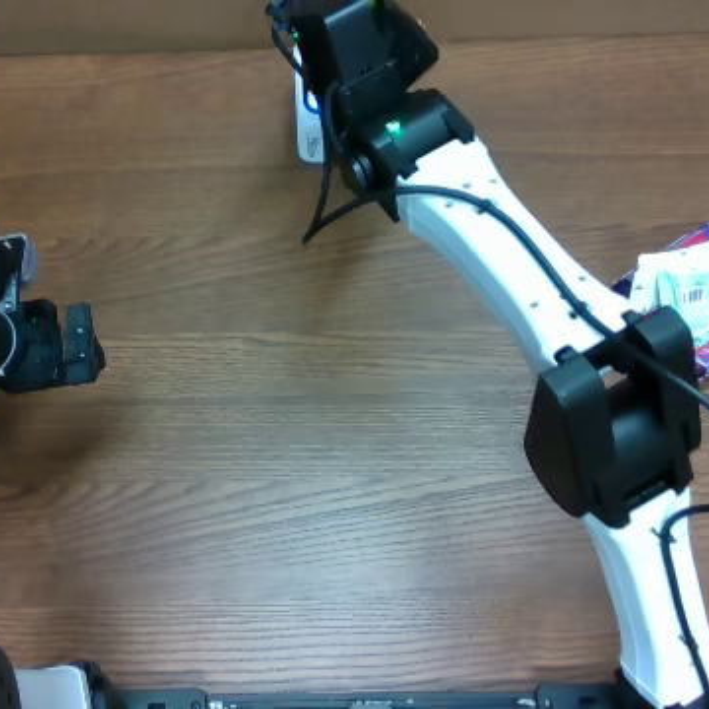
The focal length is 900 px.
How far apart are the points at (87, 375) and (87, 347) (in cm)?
2.2
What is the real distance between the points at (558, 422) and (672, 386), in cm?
7.3
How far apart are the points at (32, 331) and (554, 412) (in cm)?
39.9
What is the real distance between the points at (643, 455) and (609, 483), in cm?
2.7
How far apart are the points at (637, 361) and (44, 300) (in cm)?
43.6
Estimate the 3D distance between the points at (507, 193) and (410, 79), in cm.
22.6
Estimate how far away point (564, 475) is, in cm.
56.0
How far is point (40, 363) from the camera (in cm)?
69.3
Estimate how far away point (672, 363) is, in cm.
52.2
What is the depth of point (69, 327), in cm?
71.7
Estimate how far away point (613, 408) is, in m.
0.565
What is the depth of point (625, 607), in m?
0.637
